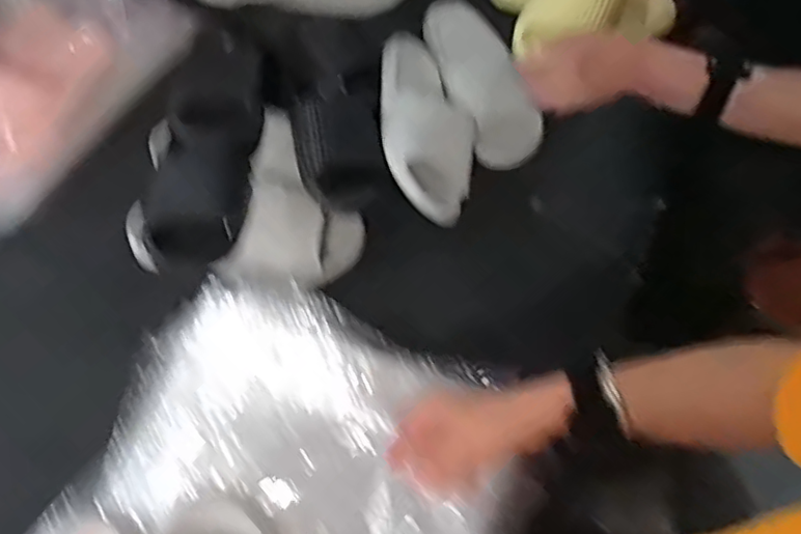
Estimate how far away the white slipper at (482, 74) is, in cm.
80.4
